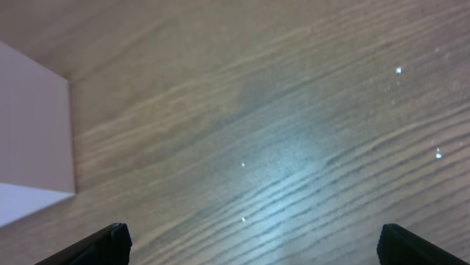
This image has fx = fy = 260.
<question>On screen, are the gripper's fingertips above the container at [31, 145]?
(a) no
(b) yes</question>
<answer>(a) no</answer>
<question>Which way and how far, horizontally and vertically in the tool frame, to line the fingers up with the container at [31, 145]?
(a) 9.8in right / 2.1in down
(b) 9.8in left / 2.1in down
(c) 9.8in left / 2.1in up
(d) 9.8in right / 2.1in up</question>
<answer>(b) 9.8in left / 2.1in down</answer>
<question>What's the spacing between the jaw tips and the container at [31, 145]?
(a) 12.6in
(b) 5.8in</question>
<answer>(a) 12.6in</answer>
